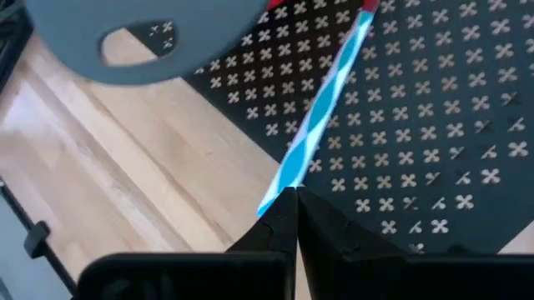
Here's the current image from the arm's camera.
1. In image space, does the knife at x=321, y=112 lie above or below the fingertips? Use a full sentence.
The knife at x=321, y=112 appears above the fingertips in the image.
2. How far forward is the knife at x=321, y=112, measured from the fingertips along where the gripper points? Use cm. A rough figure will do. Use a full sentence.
In the gripper's forward direction, the gap from the tips to the knife at x=321, y=112 measures 5 centimetres.
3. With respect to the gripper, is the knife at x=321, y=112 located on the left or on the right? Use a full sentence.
To bring the tool in line with the knife at x=321, y=112, nudge it right.
